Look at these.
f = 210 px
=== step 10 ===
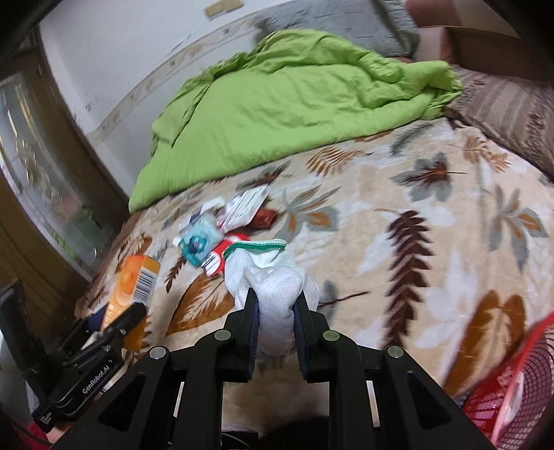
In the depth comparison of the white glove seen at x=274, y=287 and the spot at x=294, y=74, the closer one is the white glove seen at x=274, y=287.
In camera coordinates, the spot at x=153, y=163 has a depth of 68.4 centimeters.
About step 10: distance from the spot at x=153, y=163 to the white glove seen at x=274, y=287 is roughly 79.8 centimeters
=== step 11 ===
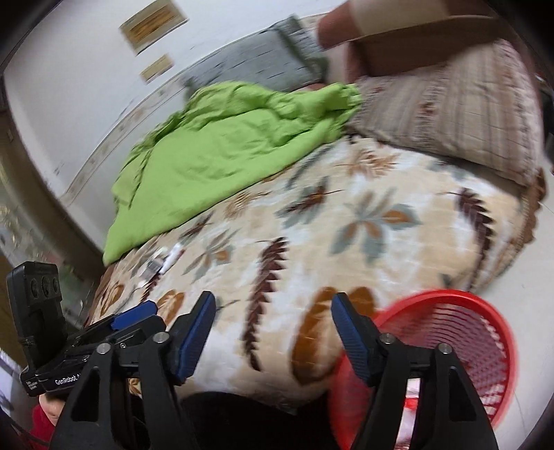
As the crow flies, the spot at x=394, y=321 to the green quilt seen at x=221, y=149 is 75.7 centimeters.
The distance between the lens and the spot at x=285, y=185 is 56.9 centimeters.
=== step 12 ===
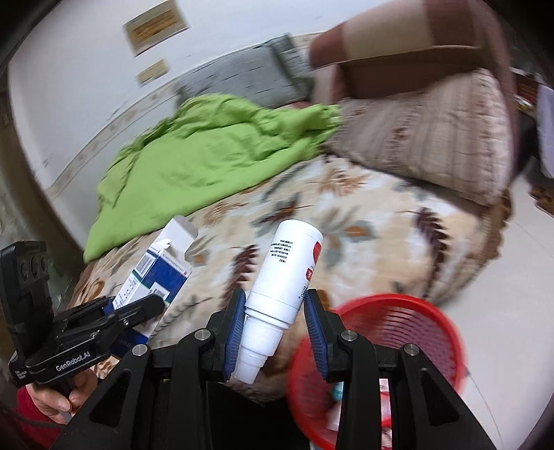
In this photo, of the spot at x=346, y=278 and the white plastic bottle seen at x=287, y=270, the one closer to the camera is the white plastic bottle seen at x=287, y=270.
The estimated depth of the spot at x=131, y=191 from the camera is 73.3 centimeters.
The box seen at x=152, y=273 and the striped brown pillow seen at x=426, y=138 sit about 53.1 centimeters from each other.
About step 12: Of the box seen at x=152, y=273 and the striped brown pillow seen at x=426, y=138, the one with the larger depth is the striped brown pillow.
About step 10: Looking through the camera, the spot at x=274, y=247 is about 14.9 centimeters away.
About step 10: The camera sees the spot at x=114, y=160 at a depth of 97.7 centimeters.
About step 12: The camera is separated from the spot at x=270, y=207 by 55.2 centimeters.
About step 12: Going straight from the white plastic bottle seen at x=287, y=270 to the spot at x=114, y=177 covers 101.8 centimeters.
